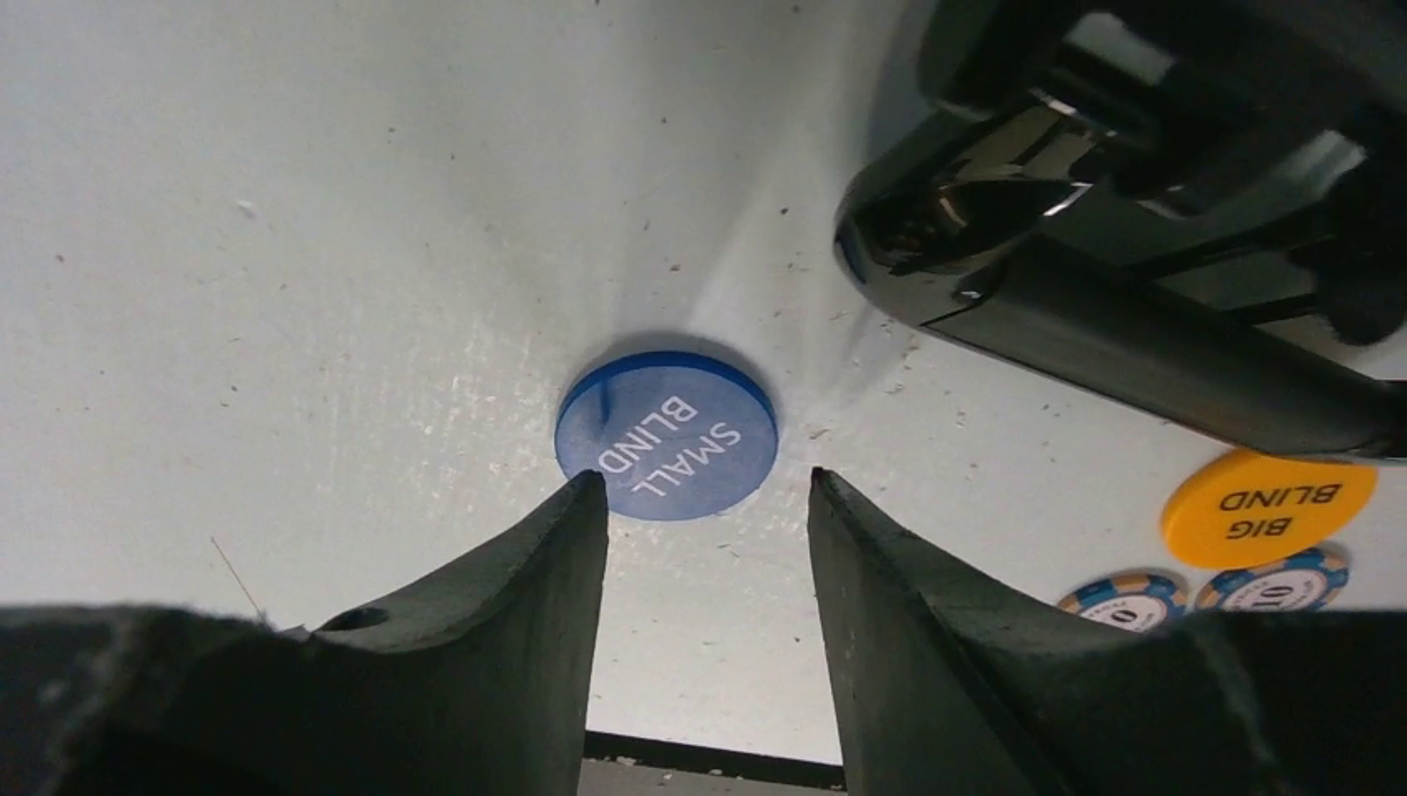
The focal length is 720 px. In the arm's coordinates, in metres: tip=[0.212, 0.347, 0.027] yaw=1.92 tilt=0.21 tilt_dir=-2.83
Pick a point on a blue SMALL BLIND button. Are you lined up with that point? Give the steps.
Blue SMALL BLIND button: at (666, 422)
Where the gripper would land: (706, 451)
Error right in the picture ≈ -0.009 m
Error up in the picture ≈ 0.008 m
Picture right, in the arm's axes = (cos(yaw), sin(yaw)) = (cos(1.92), sin(1.92)) = (-0.342, 0.940)
Picture up, in the arm's axes = (-sin(yaw), cos(yaw)) = (-0.940, -0.342)
Move = error right × picture right + error up × picture up = -0.009 × (-0.342, 0.940) + 0.008 × (-0.940, -0.342) = (-0.004, -0.011) m
Goal = tip + move = (0.212, 0.347) + (-0.004, -0.011) = (0.208, 0.336) m
Distance to move = √((-0.004)² + (-0.011)²) = 0.012 m
Lined up (within 0.02 m)? 0.012 < 0.02, so yes
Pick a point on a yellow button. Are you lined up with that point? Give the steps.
Yellow button: at (1258, 506)
Where the gripper would land: (706, 451)
Error right in the picture ≈ 0.140 m
Error up in the picture ≈ -0.025 m
Picture right, in the arm's axes = (cos(yaw), sin(yaw)) = (cos(1.92), sin(1.92)) = (-0.342, 0.940)
Picture up, in the arm's axes = (-sin(yaw), cos(yaw)) = (-0.940, -0.342)
Move = error right × picture right + error up × picture up = 0.140 × (-0.342, 0.940) + (-0.025) × (-0.940, -0.342) = (-0.024, 0.140) m
Goal = tip + move = (0.212, 0.347) + (-0.024, 0.140) = (0.188, 0.487) m
Distance to move = √((-0.024)² + 0.140²) = 0.142 m
Lined up (within 0.02 m)? 0.142 ≥ 0.02, so no
